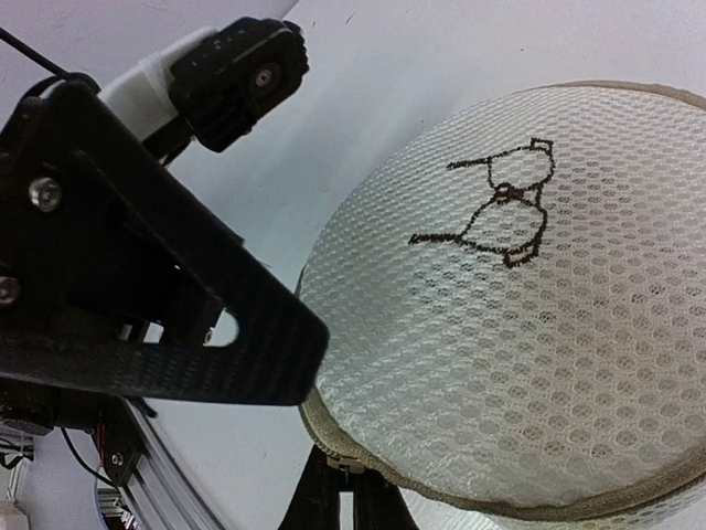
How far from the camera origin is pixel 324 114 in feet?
1.174

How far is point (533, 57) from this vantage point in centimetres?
26.4

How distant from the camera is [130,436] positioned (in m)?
0.310

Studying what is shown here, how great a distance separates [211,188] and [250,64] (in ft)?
1.019

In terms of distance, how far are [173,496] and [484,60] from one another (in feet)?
1.561

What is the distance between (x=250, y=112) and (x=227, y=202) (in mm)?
260

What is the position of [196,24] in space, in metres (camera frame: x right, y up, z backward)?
(-0.210, 0.340, -0.434)

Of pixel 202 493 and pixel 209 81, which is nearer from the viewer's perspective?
pixel 209 81

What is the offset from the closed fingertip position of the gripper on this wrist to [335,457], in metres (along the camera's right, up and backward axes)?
(-0.003, 0.011, 0.021)

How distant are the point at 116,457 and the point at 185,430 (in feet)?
0.324

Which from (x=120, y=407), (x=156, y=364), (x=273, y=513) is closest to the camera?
(x=156, y=364)

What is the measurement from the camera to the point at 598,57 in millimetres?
233

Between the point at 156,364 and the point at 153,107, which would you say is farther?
the point at 153,107

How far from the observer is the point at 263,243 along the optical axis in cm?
33.4

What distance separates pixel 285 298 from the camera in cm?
6.2

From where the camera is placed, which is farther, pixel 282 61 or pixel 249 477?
pixel 249 477

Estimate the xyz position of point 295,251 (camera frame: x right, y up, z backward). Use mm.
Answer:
(-42, 12, -312)

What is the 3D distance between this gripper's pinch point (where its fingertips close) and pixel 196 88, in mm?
123

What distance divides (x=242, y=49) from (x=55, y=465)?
0.604 meters

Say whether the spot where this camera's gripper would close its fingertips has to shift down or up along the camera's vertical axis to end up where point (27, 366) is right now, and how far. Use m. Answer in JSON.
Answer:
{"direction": "up", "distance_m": 0.033}

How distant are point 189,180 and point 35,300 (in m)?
0.416

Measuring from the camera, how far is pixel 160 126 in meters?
0.117

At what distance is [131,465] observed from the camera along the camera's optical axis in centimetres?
30.1

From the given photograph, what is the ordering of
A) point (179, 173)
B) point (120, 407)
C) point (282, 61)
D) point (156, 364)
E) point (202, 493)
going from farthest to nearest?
point (179, 173), point (120, 407), point (202, 493), point (282, 61), point (156, 364)

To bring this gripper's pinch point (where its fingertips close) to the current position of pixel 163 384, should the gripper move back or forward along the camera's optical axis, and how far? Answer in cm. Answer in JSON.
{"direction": "back", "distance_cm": 3.8}

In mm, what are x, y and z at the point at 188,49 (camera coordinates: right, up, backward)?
(-56, 78, -113)

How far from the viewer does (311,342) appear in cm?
6.1
